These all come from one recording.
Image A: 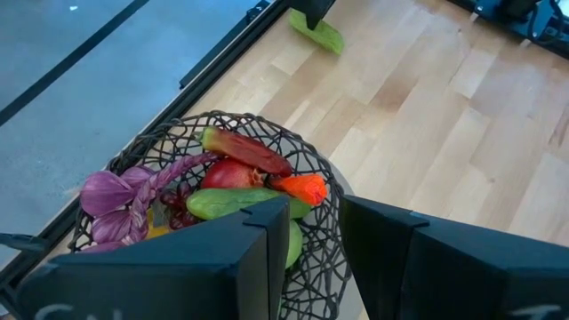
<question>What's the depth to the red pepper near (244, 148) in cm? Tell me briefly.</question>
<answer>The red pepper near (244, 148) sits 36.9 cm from the camera.</answer>
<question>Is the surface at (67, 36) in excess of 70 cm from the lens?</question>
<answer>Yes.</answer>
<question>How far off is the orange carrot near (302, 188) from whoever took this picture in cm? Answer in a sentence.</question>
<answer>The orange carrot near (302, 188) appears at a camera distance of 33.2 cm.</answer>
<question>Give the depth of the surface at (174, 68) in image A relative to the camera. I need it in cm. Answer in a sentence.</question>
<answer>Seen from the camera, the surface at (174, 68) in image A lies at a depth of 148.4 cm.</answer>
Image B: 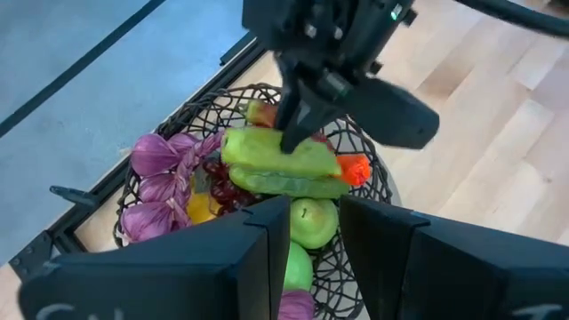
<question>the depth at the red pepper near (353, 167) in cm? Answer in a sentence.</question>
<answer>The distance between the lens and the red pepper near (353, 167) is 31.2 cm.</answer>
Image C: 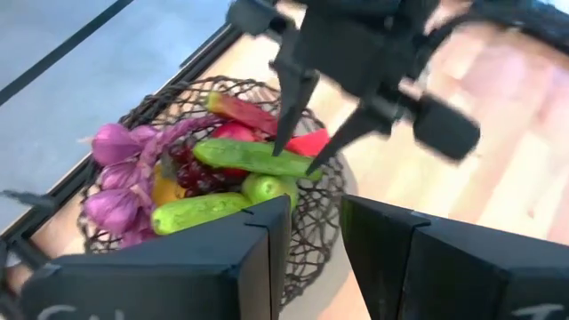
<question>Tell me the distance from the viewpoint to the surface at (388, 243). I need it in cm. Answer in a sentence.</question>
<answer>From the viewpoint of this photo, the surface at (388, 243) is 7.3 cm away.</answer>
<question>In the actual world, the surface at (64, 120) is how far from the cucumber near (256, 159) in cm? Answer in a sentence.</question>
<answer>Between the surface at (64, 120) and the cucumber near (256, 159), the distance is 142.6 cm.</answer>
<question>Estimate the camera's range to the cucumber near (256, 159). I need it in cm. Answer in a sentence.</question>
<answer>The cucumber near (256, 159) appears at a camera distance of 35.0 cm.</answer>
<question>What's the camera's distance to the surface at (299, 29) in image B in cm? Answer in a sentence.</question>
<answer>From where the picture was taken, the surface at (299, 29) in image B is about 16.9 cm away.</answer>
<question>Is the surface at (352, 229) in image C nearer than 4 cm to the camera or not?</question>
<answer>No.</answer>
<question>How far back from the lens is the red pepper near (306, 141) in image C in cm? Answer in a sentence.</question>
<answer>Looking through the camera, the red pepper near (306, 141) in image C is about 35.1 cm away.</answer>
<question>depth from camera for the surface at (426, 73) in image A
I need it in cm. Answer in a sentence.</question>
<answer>The surface at (426, 73) in image A is at a depth of 52.9 cm.</answer>
